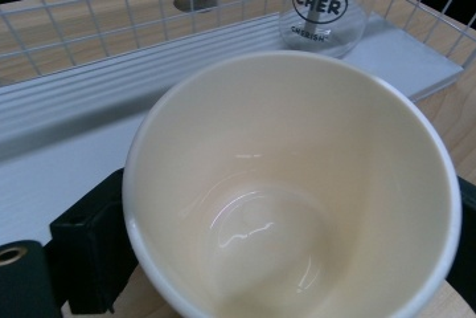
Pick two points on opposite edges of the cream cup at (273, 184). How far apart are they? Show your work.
Real span ≈ 8.0 cm
Edge pixels: (123, 184), (458, 184)
Span in pixels = 458 - 123 = 335 px
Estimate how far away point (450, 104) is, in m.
0.248
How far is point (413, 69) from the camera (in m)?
0.246
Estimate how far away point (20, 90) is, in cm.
20.2
